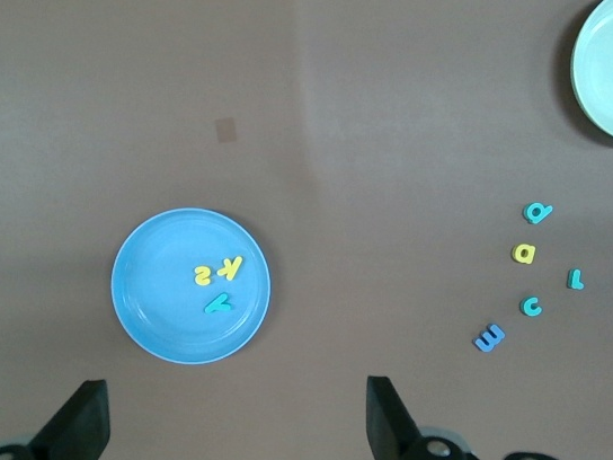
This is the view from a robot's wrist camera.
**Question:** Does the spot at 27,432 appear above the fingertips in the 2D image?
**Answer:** no

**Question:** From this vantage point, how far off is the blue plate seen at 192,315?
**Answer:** 565 mm

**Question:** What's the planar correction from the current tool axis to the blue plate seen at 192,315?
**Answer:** 88 mm to the left, 94 mm down

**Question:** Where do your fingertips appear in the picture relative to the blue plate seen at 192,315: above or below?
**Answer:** below

